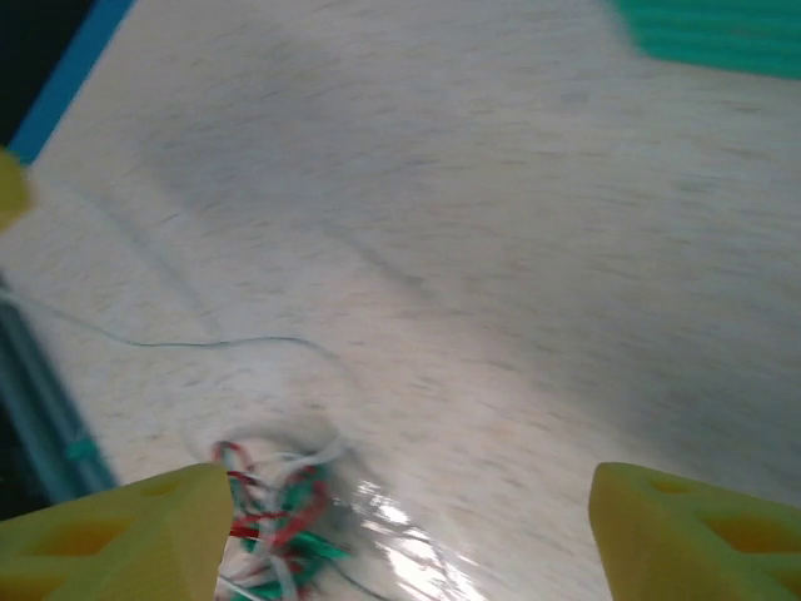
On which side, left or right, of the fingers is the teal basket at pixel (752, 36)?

Should be right.

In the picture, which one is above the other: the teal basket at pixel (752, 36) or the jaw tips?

The teal basket at pixel (752, 36) appears above the jaw tips in the picture.

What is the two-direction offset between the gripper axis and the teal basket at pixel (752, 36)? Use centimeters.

Shift 10.9 cm to the right and 8.0 cm up.

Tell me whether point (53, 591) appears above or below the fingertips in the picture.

In the picture, point (53, 591) is below the fingertips.

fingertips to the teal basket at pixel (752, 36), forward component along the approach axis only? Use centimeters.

Looks like 10.8 cm.

